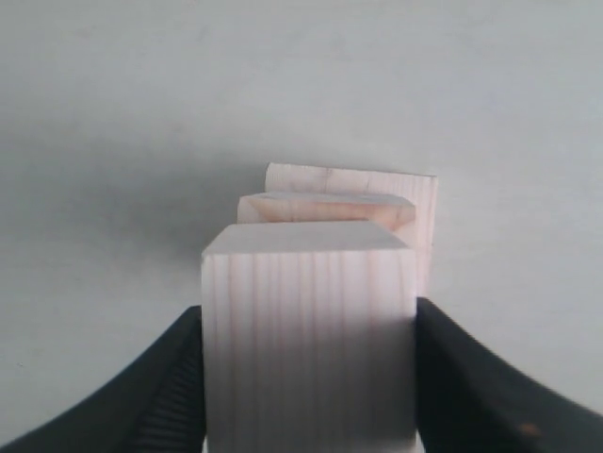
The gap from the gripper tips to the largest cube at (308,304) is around 2.1 centimetres.
